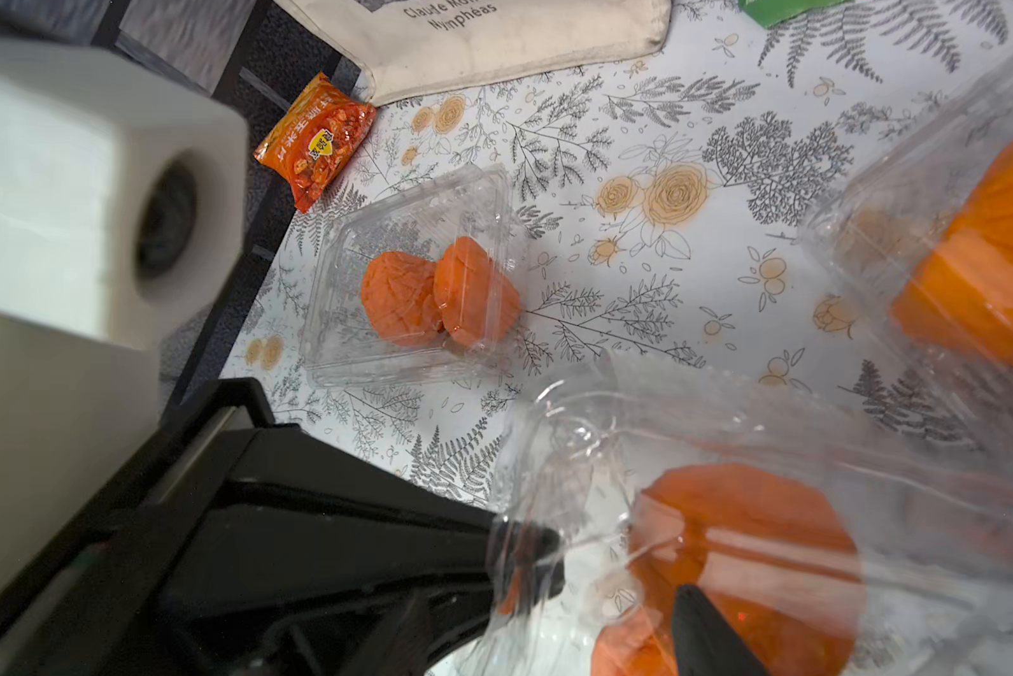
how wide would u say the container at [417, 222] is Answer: 6.0 inches
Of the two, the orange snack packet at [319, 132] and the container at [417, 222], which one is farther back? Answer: the orange snack packet
